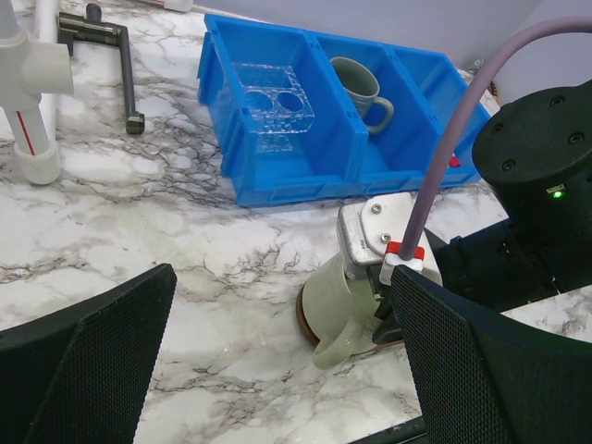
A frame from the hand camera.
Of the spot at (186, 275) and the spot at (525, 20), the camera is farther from the spot at (525, 20).
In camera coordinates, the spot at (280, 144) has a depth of 54.3cm.
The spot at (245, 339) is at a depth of 38.4cm.
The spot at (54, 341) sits 7.8cm from the camera.
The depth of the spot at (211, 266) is 41.0cm.
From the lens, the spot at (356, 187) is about 50.2cm away.
